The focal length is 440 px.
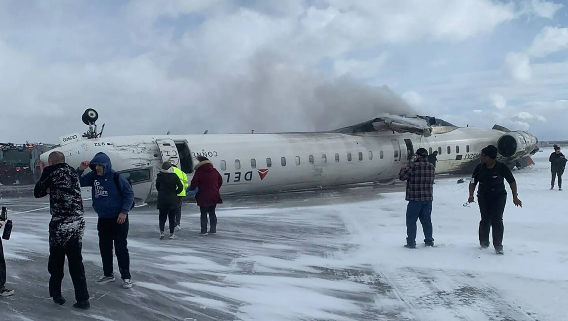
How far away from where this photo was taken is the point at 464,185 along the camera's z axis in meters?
16.8

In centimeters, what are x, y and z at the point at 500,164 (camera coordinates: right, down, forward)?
(345, 6, 699)

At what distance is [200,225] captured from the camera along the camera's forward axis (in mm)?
9578

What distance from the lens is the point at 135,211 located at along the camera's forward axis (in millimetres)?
13086

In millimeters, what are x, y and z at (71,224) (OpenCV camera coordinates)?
(-2395, 721, 4926)

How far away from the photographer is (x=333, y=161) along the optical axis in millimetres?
16984

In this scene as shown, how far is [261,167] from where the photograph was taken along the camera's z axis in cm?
1554

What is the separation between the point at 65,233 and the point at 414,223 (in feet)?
17.5

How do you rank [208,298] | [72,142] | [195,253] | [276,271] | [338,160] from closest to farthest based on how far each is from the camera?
[208,298], [276,271], [195,253], [72,142], [338,160]

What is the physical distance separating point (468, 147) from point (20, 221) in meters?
18.1

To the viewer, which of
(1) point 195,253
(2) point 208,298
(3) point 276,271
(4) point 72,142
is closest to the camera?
(2) point 208,298

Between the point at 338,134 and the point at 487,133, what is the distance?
8.52m

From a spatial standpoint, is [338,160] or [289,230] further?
[338,160]

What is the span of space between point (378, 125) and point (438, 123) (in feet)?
12.4

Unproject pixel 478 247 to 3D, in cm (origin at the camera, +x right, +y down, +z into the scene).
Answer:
(329, 146, 739)

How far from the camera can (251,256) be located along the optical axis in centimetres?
752

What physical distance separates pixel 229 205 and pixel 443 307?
33.0 feet

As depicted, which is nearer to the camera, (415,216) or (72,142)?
(415,216)

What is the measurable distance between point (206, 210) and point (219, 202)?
348 mm

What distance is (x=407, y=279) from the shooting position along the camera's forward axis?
595cm

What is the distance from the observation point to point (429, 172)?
7.48m

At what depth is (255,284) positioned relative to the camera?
19.4 ft

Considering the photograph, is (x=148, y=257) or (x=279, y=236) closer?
(x=148, y=257)
